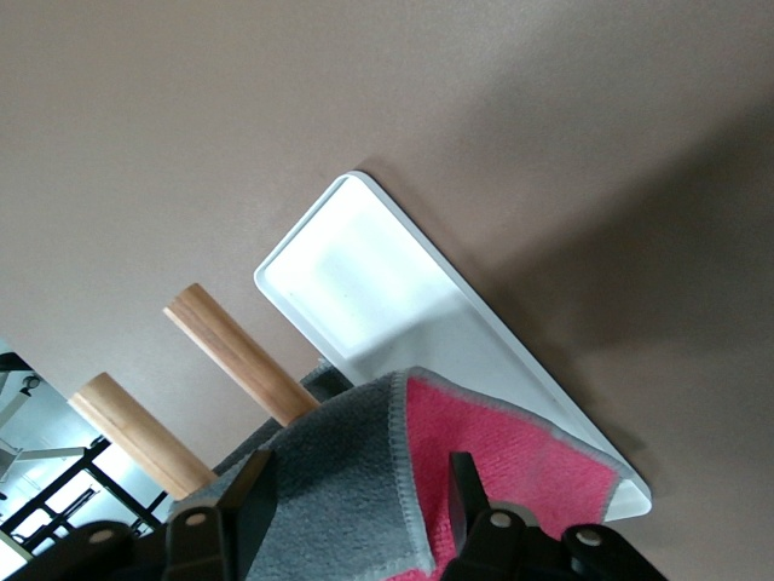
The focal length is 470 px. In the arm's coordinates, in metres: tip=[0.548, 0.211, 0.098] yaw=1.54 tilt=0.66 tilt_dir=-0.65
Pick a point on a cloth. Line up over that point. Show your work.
Cloth: pixel (360, 515)
Where the gripper would land: (361, 473)
Gap right in the picture ≈ 0.009 m
Gap up in the picture ≈ 0.006 m, ignoring height (the point only appears below the landing spot because of the viewpoint)
Picture right, in the arm's axes = (cos(yaw), sin(yaw)) = (cos(1.54), sin(1.54)) = (0.031, 1.000)
Picture up, in the arm's axes = (-sin(yaw), cos(yaw)) = (-1.000, 0.031)
Move = gap right * picture right + gap up * picture up = 0.009 * (0.031, 1.000) + 0.006 * (-1.000, 0.031) = (-0.006, 0.009) m
New position = tip + move = (0.548, 0.211) + (-0.006, 0.009) = (0.542, 0.220) m
Length of the move = sqrt((-0.006)^2 + 0.009^2) = 0.011 m
Lined up already (within 0.02 m)? 0.011 < 0.02, so yes
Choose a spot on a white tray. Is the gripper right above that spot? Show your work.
White tray: pixel (356, 277)
Where the gripper would land: (361, 473)
Gap right in the picture ≈ -0.050 m
Gap up in the picture ≈ 0.011 m
Picture right, in the arm's axes = (cos(yaw), sin(yaw)) = (cos(1.54), sin(1.54)) = (0.031, 1.000)
Picture up, in the arm's axes = (-sin(yaw), cos(yaw)) = (-1.000, 0.031)
Move = gap right * picture right + gap up * picture up = -0.050 * (0.031, 1.000) + 0.011 * (-1.000, 0.031) = (-0.013, -0.050) m
New position = tip + move = (0.548, 0.211) + (-0.013, -0.050) = (0.535, 0.161) m
Length of the move = sqrt((-0.013)^2 + (-0.050)^2) = 0.052 m
Lined up (within 0.02 m)? 0.052 >= 0.02, so no
